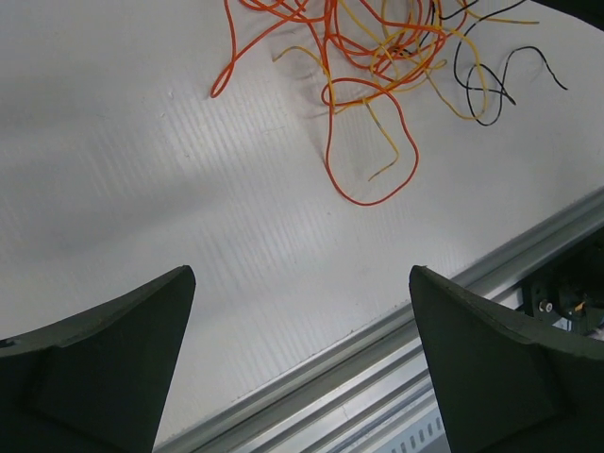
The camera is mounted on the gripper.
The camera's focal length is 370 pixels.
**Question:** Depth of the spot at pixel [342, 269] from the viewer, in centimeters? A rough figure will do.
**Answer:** Approximately 28 cm.

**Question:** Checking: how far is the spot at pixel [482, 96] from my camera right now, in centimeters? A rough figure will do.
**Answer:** Approximately 29 cm.

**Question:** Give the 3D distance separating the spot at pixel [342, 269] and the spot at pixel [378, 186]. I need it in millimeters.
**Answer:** Approximately 68 mm.

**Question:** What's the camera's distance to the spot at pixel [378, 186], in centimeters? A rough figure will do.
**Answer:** Approximately 27 cm.

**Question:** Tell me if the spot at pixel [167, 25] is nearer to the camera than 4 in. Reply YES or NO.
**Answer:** NO.

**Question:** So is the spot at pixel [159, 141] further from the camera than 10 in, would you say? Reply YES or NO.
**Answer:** NO.

